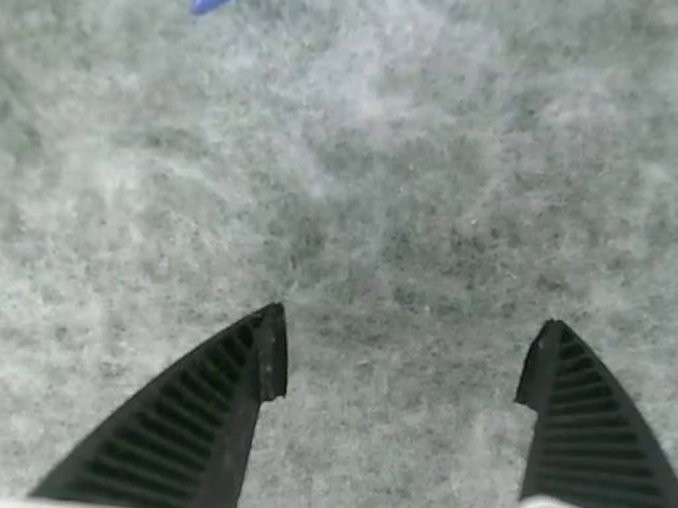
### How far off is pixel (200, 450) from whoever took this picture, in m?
Roughly 0.088 metres from the viewpoint.

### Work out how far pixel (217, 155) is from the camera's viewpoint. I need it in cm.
11.9 centimetres.

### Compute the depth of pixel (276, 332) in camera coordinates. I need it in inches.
4.6 inches from the camera.

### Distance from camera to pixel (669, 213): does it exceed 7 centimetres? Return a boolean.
true

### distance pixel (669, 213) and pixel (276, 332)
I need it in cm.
roughly 8.6 centimetres

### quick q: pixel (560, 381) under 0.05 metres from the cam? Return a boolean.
false

